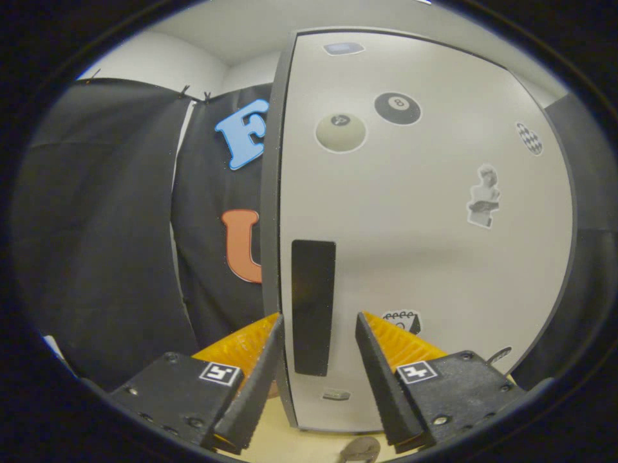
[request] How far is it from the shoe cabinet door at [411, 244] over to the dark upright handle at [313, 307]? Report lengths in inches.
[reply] around 4.7 inches
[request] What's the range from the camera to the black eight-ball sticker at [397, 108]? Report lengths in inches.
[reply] around 6.7 inches
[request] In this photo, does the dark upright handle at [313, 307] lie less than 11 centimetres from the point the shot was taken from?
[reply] no
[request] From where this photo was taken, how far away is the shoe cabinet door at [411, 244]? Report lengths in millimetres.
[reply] around 178 millimetres
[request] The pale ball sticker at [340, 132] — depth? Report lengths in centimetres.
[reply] around 19.0 centimetres
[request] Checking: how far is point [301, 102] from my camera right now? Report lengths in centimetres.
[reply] around 20.0 centimetres
